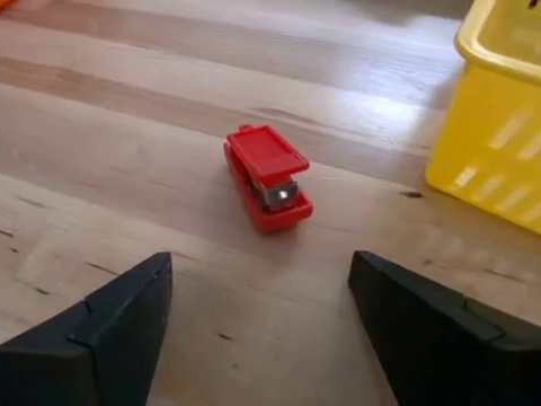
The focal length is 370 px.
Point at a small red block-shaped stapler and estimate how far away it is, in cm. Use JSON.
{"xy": [265, 159], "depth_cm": 11.0}
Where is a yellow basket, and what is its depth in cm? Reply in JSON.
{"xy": [508, 162], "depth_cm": 10.0}
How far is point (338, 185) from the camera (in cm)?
13.2
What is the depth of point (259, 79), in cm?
16.6
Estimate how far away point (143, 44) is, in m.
0.18
